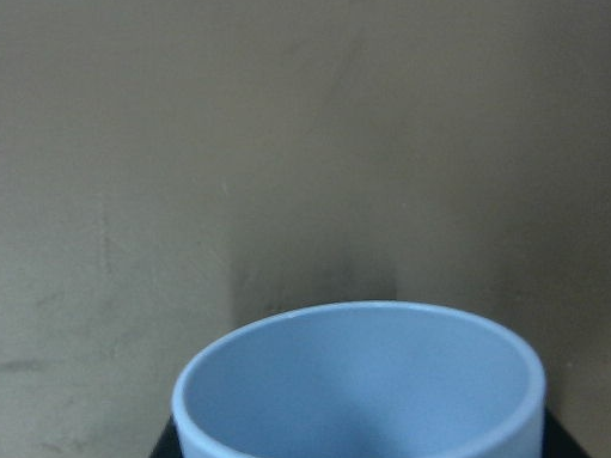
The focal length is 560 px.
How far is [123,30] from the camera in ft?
0.512

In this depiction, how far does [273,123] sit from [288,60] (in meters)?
0.018

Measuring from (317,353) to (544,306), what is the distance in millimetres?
71

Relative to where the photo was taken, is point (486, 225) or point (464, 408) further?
point (486, 225)

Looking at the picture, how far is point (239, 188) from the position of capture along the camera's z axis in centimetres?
16.1

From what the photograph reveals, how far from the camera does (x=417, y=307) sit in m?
0.153

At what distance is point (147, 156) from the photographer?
0.525 feet

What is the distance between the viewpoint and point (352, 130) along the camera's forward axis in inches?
6.30

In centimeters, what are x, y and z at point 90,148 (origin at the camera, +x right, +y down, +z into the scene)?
(-6.2, -2.3, 15.9)

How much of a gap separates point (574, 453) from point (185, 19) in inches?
5.69

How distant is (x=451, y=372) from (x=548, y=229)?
2.11 inches

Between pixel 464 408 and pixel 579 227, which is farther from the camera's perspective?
pixel 579 227

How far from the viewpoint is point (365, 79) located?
15.9 centimetres

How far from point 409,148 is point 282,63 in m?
0.044

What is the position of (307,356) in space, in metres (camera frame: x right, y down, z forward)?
(0.001, 0.035, 0.152)

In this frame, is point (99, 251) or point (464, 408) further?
point (99, 251)

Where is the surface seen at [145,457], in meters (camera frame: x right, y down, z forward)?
(-0.049, 0.069, 0.170)

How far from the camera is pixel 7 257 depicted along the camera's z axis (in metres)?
0.163

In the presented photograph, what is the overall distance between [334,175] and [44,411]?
0.367ft

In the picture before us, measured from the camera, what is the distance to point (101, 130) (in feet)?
0.522

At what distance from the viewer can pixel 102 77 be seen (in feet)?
0.516
